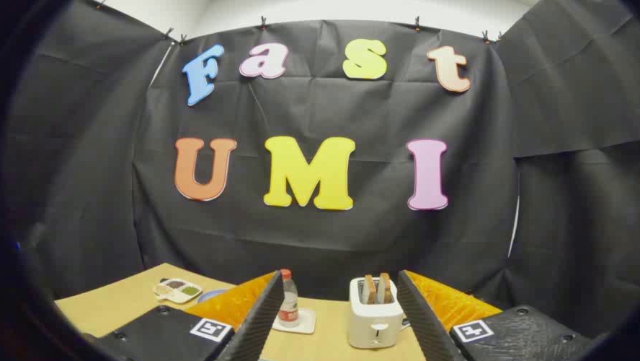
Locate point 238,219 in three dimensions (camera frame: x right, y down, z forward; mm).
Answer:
(-329, 178, 886)

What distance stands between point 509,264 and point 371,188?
0.681 meters

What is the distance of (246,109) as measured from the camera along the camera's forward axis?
0.922m

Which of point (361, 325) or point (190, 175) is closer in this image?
point (361, 325)

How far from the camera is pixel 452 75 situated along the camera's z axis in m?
0.789

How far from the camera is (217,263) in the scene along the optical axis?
876 millimetres

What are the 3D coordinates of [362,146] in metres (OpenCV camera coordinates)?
(0.158, -0.148, 0.858)

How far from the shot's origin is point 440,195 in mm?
774

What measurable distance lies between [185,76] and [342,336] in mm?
1460

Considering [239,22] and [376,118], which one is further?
[239,22]

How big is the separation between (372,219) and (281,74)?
78.8 centimetres

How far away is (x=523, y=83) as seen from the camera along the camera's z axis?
567 mm

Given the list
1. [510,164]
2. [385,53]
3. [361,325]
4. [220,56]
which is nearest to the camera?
[361,325]

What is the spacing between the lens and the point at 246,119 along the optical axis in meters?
0.919

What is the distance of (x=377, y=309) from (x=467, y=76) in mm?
1059

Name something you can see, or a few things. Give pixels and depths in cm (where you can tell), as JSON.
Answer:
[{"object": "small bottle", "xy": [289, 300]}, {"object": "white toaster", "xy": [375, 322], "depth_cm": 39.5}, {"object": "divided dish", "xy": [179, 290], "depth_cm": 61.1}]

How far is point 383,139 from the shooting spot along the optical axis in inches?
33.32

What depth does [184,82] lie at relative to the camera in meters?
0.973
